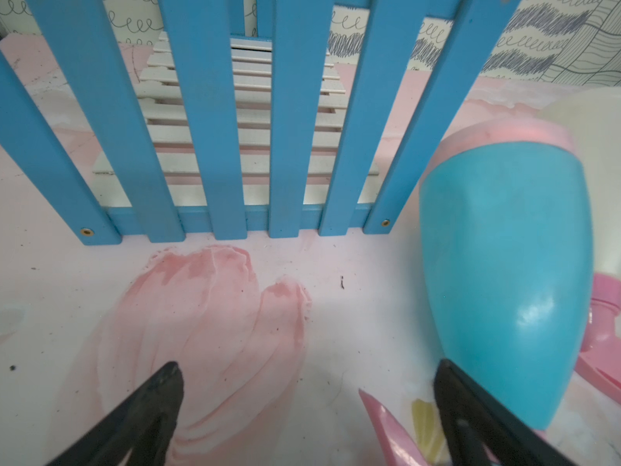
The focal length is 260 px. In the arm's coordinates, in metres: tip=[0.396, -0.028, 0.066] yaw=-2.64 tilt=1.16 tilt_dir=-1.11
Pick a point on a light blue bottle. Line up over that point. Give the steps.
Light blue bottle: at (505, 222)
Going straight down, the gripper lands at: (298, 399)
Error right in the image ~ 0.088 m
Error up in the image ~ 0.054 m
Image right, in the arm's axes = (cos(yaw), sin(yaw)) = (cos(-2.64), sin(-2.64)) = (-0.877, -0.481)
Image up, in the arm's axes = (-sin(yaw), cos(yaw)) = (0.481, -0.877)
Move = error right * image right + error up * image up = 0.088 * (-0.877, -0.481) + 0.054 * (0.481, -0.877) = (-0.051, -0.090) m
Target = tip + move = (0.396, -0.028) + (-0.051, -0.090) = (0.345, -0.118) m
Distance to move = sqrt((-0.051)**2 + (-0.090)**2) = 0.103 m
Lined up to begin with (within 0.02 m)? 0.103 >= 0.02, so no
